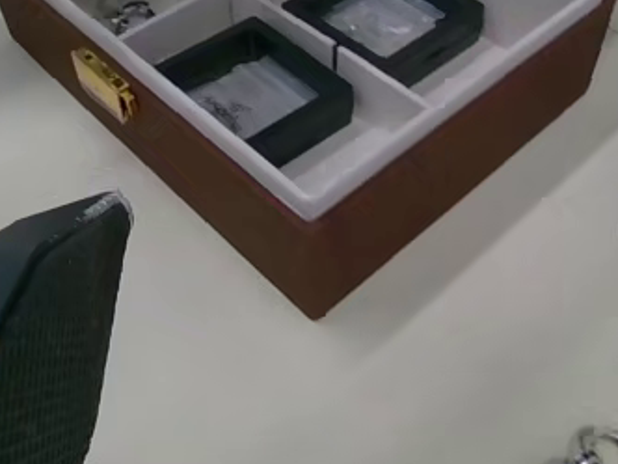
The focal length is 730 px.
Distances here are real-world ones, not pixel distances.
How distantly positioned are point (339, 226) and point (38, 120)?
168 mm

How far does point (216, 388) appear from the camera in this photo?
0.243 m

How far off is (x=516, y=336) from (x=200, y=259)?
11.6cm

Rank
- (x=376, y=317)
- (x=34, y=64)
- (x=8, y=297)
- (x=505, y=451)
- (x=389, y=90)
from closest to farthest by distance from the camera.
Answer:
(x=8, y=297)
(x=505, y=451)
(x=376, y=317)
(x=389, y=90)
(x=34, y=64)

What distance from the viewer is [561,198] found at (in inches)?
11.20

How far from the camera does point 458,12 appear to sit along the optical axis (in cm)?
32.5

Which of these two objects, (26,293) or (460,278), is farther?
(460,278)

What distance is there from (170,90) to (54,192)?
3.21 inches

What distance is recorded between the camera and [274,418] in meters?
0.236

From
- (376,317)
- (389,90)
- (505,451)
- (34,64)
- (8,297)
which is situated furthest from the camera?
(34,64)

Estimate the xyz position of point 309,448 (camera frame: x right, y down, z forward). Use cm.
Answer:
(0.1, 6.6, 22.9)

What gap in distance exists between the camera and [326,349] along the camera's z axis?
0.250 metres

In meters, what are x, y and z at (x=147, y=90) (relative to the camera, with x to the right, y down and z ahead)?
(-0.057, -0.050, 0.257)

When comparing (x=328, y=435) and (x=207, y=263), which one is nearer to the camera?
(x=328, y=435)

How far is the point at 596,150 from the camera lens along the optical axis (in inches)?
11.77

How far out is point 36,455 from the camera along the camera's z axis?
73 mm

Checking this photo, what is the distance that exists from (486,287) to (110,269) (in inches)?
7.40

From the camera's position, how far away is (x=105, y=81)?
26.9 cm

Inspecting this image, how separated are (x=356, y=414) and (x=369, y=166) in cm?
7.8

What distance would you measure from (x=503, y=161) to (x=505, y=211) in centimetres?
2.4

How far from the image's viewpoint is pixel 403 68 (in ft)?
1.012

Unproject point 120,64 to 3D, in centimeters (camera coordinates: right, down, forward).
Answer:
(-6.9, -6.2, 26.4)

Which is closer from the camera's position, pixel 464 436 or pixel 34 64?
pixel 464 436
